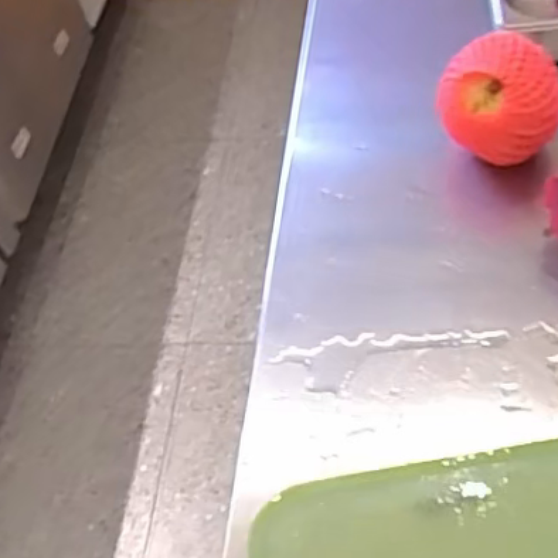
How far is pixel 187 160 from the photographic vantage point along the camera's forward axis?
185.7 cm

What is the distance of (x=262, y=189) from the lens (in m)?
1.726

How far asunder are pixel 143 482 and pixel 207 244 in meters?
0.504

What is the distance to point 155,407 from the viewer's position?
1549mm

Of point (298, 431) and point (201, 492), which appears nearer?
point (298, 431)

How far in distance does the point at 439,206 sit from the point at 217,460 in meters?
0.897

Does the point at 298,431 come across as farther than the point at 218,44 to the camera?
No

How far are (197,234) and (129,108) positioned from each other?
395 mm

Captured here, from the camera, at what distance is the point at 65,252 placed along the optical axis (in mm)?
1808

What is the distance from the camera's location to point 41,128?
5.617 ft

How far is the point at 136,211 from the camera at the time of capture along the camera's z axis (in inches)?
70.86

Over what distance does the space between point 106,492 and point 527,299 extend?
1.044 meters

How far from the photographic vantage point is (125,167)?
6.156 feet

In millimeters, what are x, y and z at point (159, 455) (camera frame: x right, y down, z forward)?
(-209, 313, 1497)

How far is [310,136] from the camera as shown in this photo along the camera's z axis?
30.92 inches

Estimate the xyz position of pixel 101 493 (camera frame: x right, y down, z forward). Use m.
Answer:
(-0.306, 0.374, 1.484)

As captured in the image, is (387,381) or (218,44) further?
(218,44)

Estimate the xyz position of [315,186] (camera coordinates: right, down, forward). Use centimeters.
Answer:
(3.3, -8.2, 74.1)

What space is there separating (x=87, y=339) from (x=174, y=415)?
0.239 m

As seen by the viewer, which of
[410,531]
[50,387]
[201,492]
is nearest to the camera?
[410,531]

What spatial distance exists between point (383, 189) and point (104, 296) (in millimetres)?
1063

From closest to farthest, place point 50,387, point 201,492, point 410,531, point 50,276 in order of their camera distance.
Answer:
point 410,531 → point 201,492 → point 50,387 → point 50,276

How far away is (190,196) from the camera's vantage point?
182.4 cm
